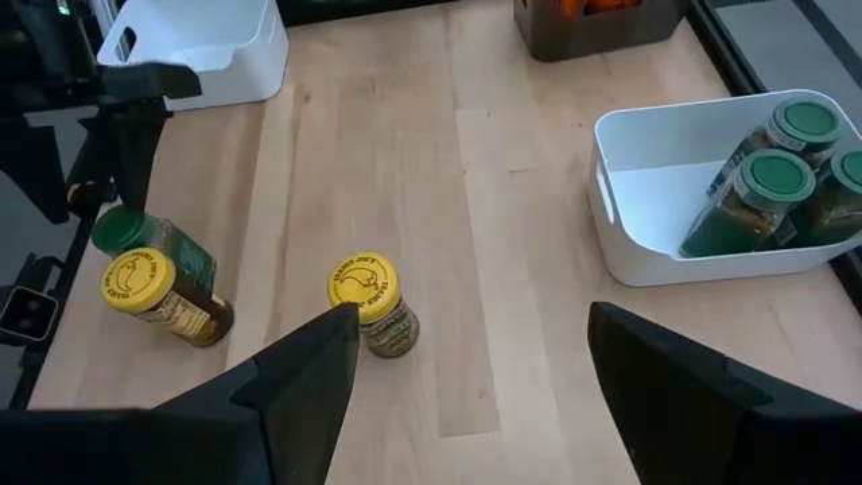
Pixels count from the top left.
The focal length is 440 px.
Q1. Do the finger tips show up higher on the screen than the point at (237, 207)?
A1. no

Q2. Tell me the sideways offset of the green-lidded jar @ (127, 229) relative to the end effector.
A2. left: 25.1 cm

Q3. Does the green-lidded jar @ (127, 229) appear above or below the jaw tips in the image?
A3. above

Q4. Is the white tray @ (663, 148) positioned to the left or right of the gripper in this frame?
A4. right

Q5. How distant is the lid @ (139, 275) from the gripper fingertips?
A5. approximately 30.6 cm

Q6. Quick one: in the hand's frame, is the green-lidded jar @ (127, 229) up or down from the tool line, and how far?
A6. down: 5.3 cm

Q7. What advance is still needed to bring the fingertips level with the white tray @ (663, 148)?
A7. approximately 32.2 cm

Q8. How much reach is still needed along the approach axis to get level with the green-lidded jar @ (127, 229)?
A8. approximately 22.6 cm

